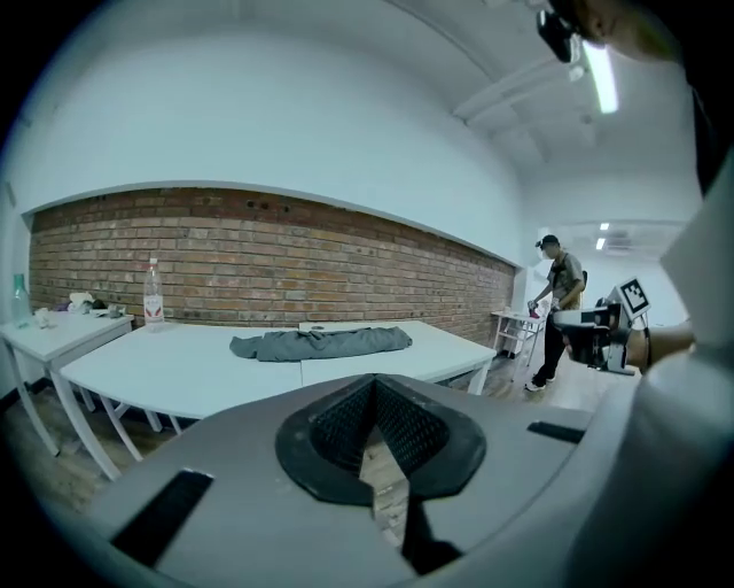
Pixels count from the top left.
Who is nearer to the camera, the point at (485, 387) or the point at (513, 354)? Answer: point at (485, 387)
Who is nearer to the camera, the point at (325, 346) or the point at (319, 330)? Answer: point at (325, 346)
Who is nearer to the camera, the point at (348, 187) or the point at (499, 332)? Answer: point at (348, 187)
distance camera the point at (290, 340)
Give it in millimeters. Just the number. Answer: 515
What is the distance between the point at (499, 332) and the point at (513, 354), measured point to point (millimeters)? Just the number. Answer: 862
